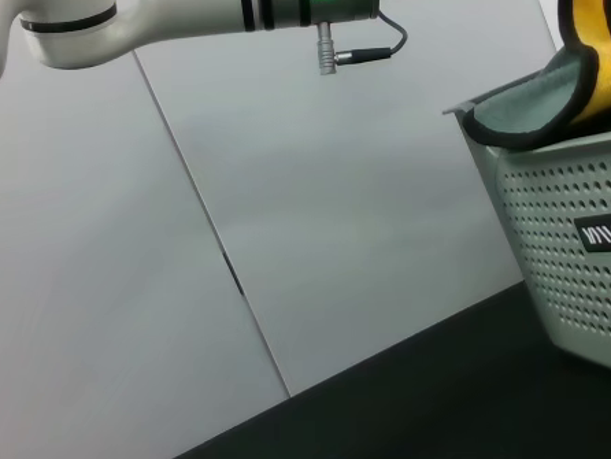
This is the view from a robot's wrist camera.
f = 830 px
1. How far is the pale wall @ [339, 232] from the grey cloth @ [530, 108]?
0.327 metres.
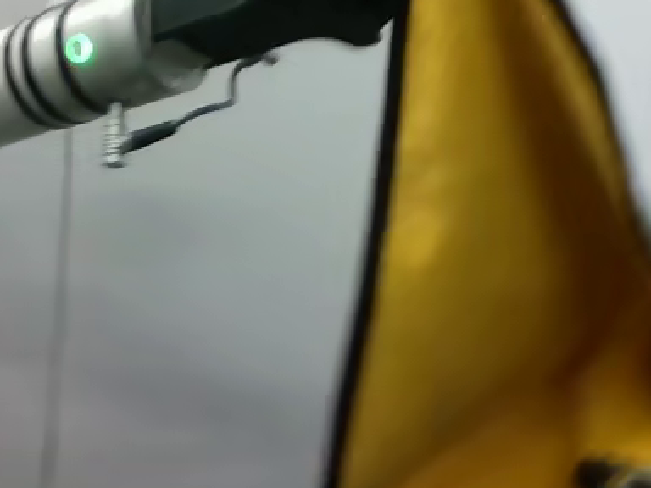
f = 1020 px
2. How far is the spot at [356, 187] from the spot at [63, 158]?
0.254 metres.
